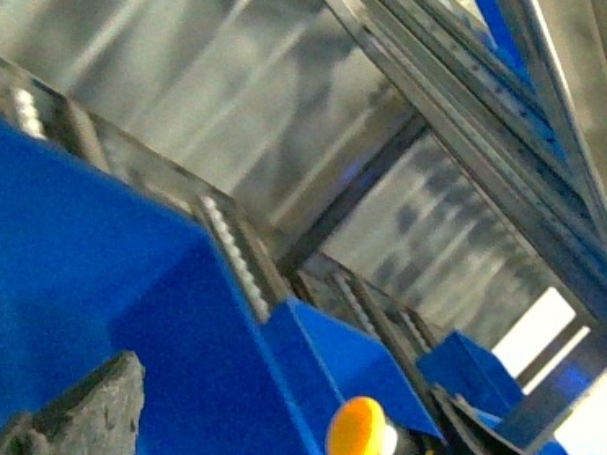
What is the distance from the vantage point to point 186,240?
0.73 m

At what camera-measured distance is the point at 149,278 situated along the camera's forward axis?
738 mm

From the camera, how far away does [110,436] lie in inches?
3.50

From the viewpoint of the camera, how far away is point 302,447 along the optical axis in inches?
22.16

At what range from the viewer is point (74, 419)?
0.08 m

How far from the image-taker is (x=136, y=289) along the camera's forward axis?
0.74m
